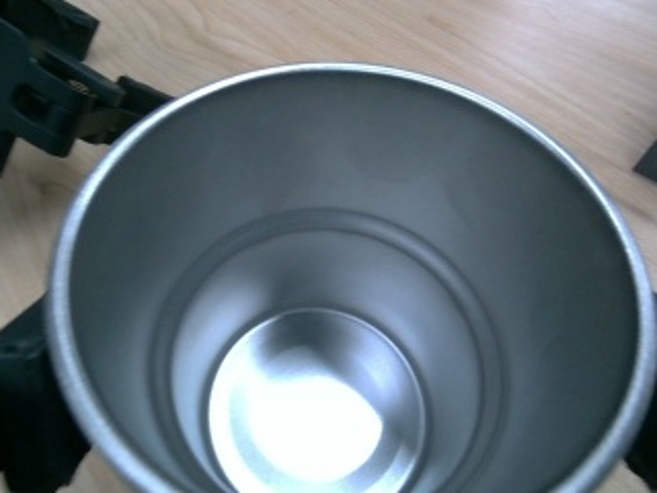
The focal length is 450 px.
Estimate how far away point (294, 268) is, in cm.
10.7
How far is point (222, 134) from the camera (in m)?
0.081
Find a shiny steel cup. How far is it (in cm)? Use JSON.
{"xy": [350, 311], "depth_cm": 11.5}
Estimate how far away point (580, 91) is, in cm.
21.8
